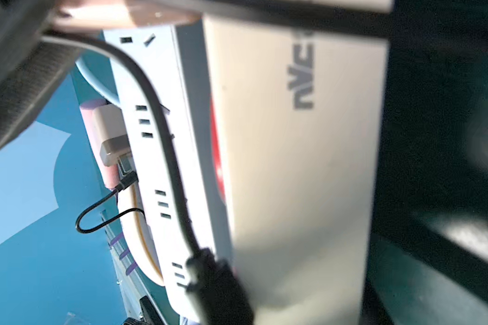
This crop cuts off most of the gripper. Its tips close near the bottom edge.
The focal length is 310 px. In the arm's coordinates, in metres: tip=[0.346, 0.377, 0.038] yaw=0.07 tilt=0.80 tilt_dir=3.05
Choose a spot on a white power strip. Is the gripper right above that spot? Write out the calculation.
White power strip: at (148, 44)
Going straight down, the gripper lands at: (352, 255)
Offset right in the image ≈ -0.089 m
Offset up in the image ≈ 0.062 m
Image right, in the arm's axes = (cos(yaw), sin(yaw)) = (cos(0.07), sin(0.07)) = (0.998, 0.070)
Image up, in the arm's axes = (-sin(yaw), cos(yaw)) = (-0.070, 0.998)
Move = offset right * image right + offset up * image up = -0.089 * (0.998, 0.070) + 0.062 * (-0.070, 0.998) = (-0.093, 0.056) m
New position = tip + move = (0.346, 0.377) + (-0.093, 0.056) = (0.253, 0.433) m
Distance to move = sqrt((-0.093)^2 + 0.056^2) = 0.109 m
Lined up (within 0.02 m)? 0.109 >= 0.02, so no
